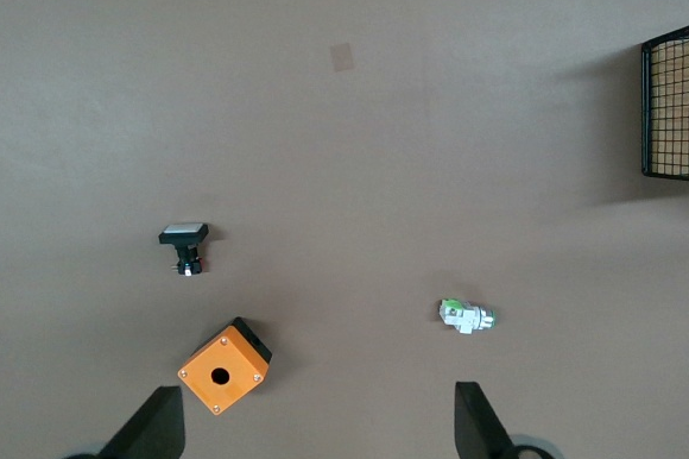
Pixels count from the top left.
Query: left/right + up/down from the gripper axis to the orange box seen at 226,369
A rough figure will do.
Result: Go 0.14 m left and 0.14 m down.
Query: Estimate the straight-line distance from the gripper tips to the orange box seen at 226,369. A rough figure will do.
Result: It measures 0.41 m.
